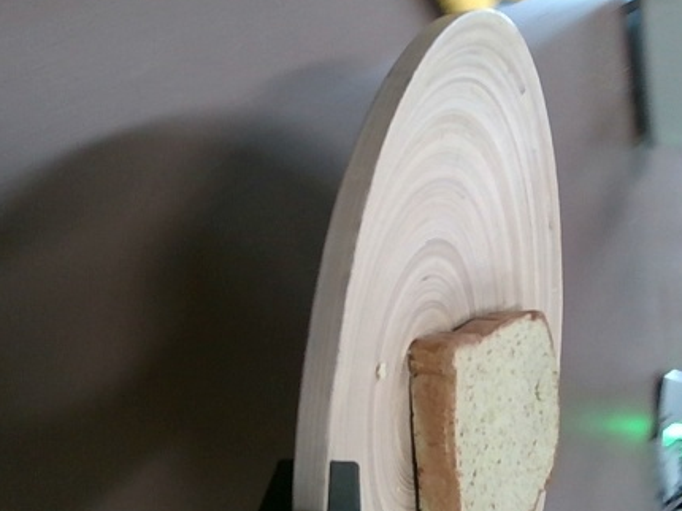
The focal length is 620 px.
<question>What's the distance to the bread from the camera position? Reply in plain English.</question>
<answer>The distance from the camera to the bread is 0.288 m.</answer>
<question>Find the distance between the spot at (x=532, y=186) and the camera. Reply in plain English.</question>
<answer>The camera sees the spot at (x=532, y=186) at a depth of 0.322 m.</answer>
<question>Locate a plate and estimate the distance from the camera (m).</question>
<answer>(x=459, y=219), 0.278 m</answer>
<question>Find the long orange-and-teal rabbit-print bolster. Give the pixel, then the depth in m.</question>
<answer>I'd need a view that shows the long orange-and-teal rabbit-print bolster, and this one doesn't.</answer>
